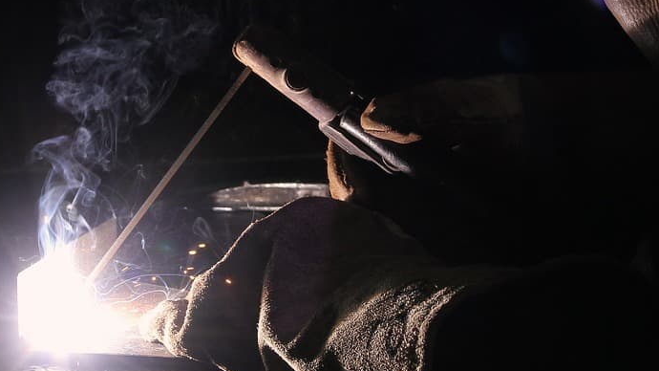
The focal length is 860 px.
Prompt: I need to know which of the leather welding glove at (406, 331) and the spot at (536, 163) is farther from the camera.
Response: The spot at (536, 163)

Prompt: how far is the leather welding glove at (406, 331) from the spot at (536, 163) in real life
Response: 31.3 centimetres

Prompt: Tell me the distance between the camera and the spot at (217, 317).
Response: 74.3 centimetres

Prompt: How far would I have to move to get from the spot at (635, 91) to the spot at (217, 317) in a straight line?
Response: 45.1 centimetres

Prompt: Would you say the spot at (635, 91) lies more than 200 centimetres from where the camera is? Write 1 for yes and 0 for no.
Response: 0

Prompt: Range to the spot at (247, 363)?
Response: 72.8 centimetres

